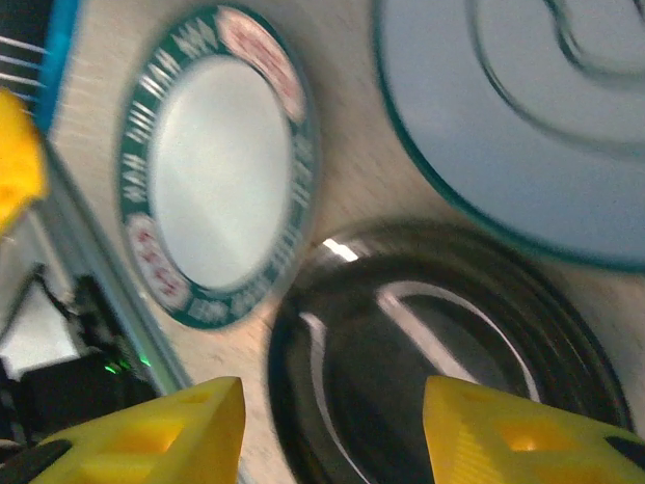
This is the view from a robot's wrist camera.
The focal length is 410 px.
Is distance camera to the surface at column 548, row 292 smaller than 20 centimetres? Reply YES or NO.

YES

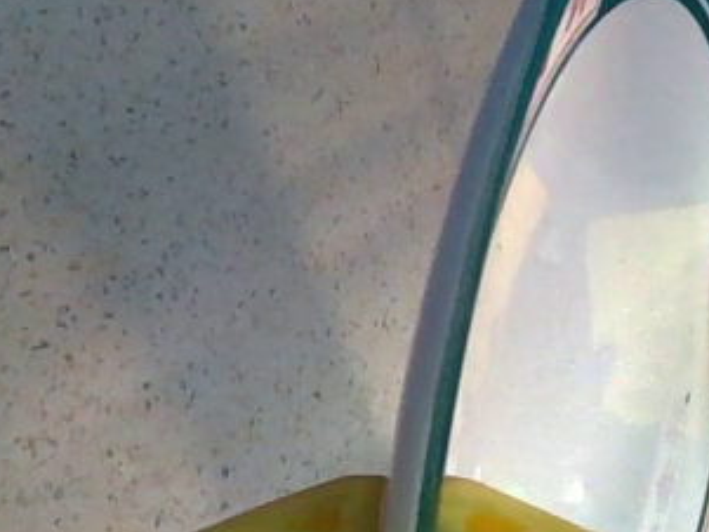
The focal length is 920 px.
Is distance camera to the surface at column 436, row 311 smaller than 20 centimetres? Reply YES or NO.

YES

